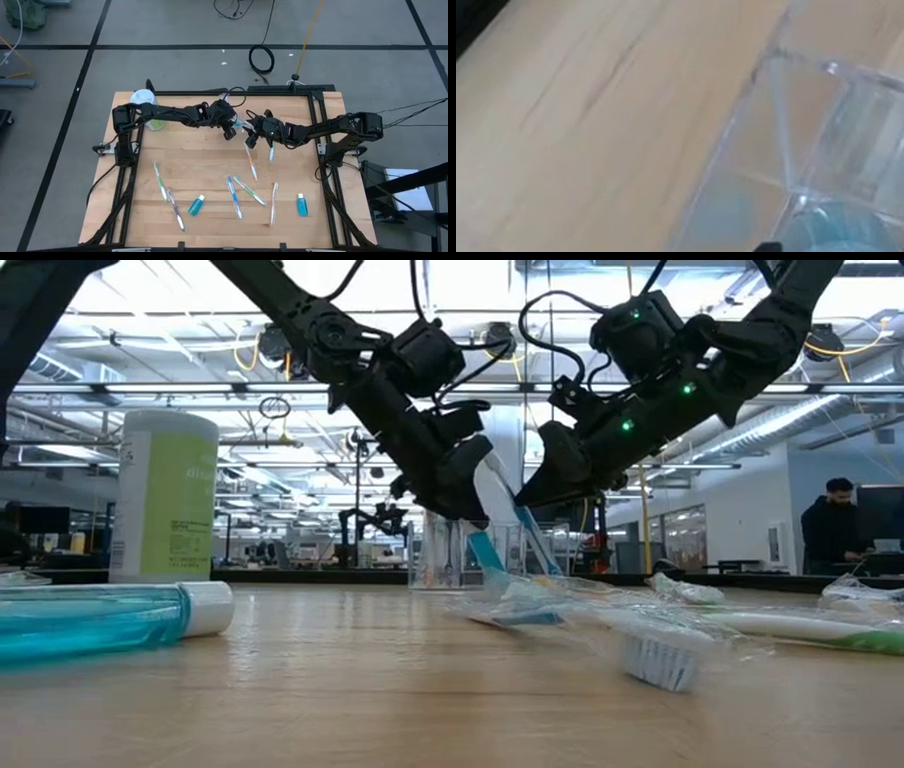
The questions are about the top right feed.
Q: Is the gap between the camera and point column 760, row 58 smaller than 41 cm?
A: Yes
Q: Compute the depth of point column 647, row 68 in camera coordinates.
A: 20.5 cm
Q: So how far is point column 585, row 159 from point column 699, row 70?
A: 4.9 cm
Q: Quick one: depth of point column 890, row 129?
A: 17.6 cm
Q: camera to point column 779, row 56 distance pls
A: 19.6 cm
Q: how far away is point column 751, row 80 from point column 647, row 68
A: 3.7 cm
